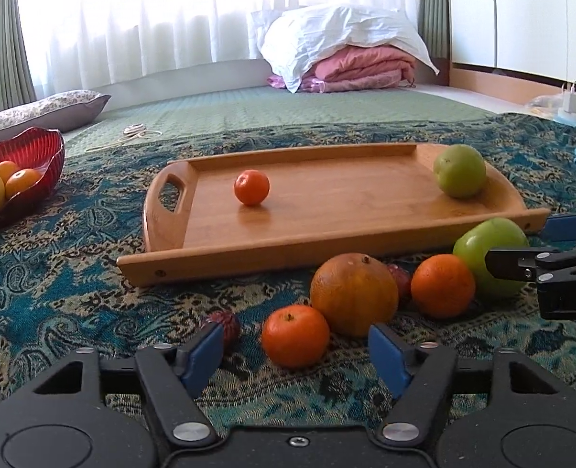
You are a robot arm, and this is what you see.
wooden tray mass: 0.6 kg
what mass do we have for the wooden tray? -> The wooden tray's mass is 0.6 kg.
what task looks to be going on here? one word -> sorting
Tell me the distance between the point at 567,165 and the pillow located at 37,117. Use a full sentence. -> The distance from the point at 567,165 to the pillow located at 37,117 is 1565 millimetres.
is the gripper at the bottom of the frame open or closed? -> open
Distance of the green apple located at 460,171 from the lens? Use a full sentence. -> The green apple located at 460,171 has a depth from the camera of 324 millimetres.
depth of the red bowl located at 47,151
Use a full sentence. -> The range from the camera to the red bowl located at 47,151 is 495 millimetres.
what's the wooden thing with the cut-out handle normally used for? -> carrying food or drinks
